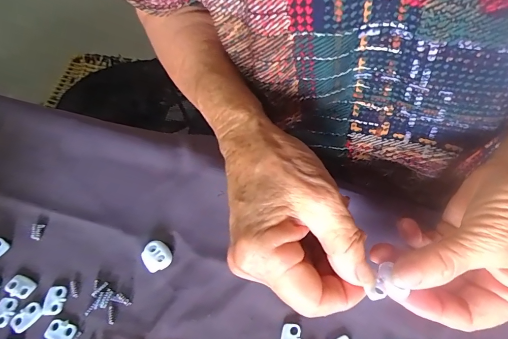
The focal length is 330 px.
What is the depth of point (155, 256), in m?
0.234
